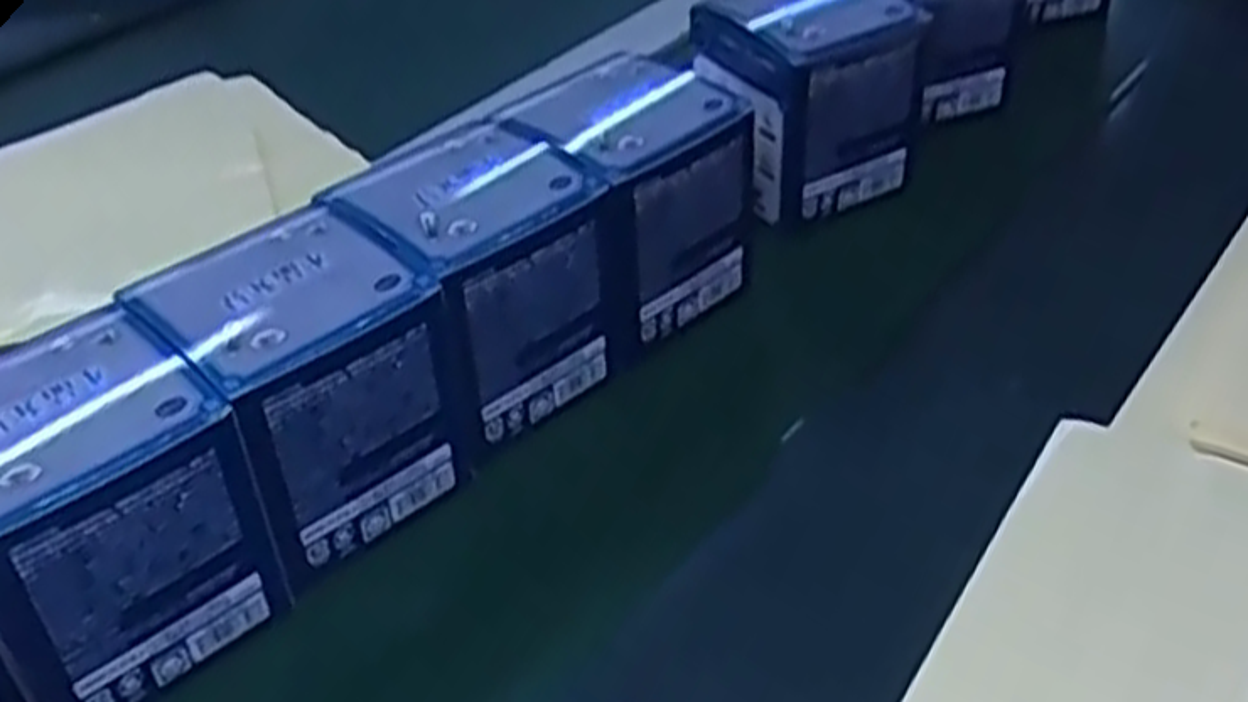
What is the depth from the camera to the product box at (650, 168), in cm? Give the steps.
Edge pixels: (590, 66), (723, 301)
Actual size across the line of sight ≈ 11.2 cm
Apparent size = sqrt((723 - 590)^2 + (301 - 66)^2) = 270 px
Focal length ≈ 1220 px
Distance from the camera = focal length * actual size / apparent size = 1220 * 11.2 / 270 = 50.6 cm
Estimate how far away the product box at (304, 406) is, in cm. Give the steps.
Edge pixels: (239, 237), (413, 518)
Actual size across the line of sight ≈ 11.5 cm
Apparent size = sqrt((413 - 239)^2 + (518 - 237)^2) = 331 px
Distance from the camera = focal length * actual size / apparent size = 1220 * 11.5 / 331 = 42.4 cm
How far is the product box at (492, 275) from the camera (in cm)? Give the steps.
Edge pixels: (427, 144), (596, 386)
Actual size across the line of sight ≈ 11.4 cm
Apparent size = sqrt((596 - 427)^2 + (386 - 144)^2) = 295 px
Distance from the camera = focal length * actual size / apparent size = 1220 * 11.4 / 295 = 47.1 cm
